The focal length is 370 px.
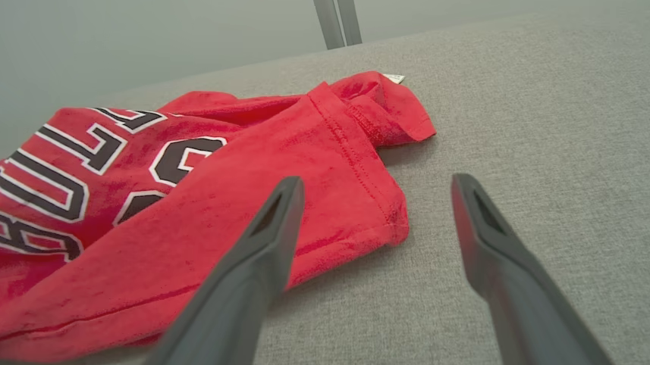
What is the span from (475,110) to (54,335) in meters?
0.29

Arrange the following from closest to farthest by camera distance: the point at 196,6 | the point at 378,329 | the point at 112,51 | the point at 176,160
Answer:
the point at 378,329, the point at 176,160, the point at 196,6, the point at 112,51

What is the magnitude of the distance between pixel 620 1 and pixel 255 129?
43.3cm

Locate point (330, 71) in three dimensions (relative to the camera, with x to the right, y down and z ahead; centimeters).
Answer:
(0.6, -11.7, 38.7)

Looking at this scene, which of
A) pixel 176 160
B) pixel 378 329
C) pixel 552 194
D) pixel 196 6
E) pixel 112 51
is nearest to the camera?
pixel 378 329

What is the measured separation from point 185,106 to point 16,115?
34.90 inches

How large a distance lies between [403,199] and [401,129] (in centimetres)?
5.2

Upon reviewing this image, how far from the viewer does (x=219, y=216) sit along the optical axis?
0.21 m

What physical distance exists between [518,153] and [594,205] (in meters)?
0.06

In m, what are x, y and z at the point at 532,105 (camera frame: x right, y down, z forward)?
(0.154, -0.057, 0.261)

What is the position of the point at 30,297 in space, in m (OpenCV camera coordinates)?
(-0.150, 0.059, 0.207)

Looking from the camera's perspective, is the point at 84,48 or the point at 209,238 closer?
the point at 209,238

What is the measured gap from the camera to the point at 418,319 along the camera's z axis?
17.7 cm

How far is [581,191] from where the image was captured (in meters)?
0.20

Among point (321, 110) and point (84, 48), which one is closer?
point (321, 110)

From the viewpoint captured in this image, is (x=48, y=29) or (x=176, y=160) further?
(x=48, y=29)

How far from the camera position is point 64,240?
234mm

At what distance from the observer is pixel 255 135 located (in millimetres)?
251

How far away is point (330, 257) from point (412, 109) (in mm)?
125

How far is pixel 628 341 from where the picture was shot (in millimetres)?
144

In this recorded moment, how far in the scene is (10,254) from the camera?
0.23 meters

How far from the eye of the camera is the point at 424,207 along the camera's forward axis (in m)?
0.22

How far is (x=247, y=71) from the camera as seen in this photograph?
0.45 metres
